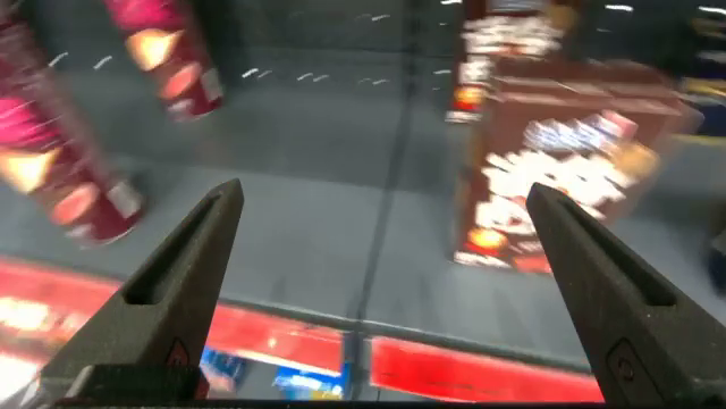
<question>Can you tell how far pixel [372, 284] is from the camera? Round it.</question>
<answer>roughly 29 cm</answer>
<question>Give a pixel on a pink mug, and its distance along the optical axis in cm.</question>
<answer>not in frame</answer>
<question>Work out how far pixel [562, 96] is from the camera's viewpoint. Round it.</question>
<answer>roughly 18 cm</answer>
<question>The brown box at [563, 170] closer than 9.8 cm to the lens?</question>
<answer>nope</answer>
